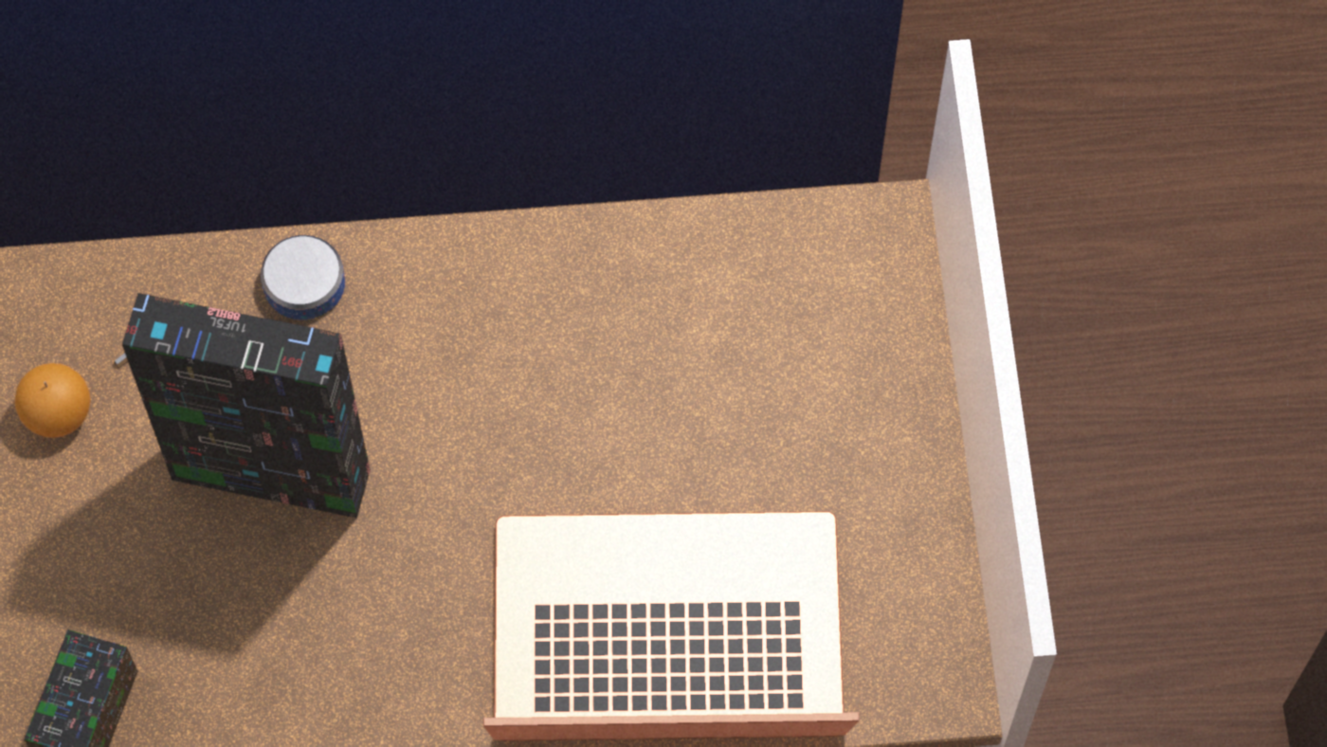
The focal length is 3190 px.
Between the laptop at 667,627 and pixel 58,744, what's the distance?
Approximately 0.60 m.

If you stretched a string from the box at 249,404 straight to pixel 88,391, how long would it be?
Approximately 0.31 m.

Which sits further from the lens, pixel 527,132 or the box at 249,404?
Pixel 527,132.

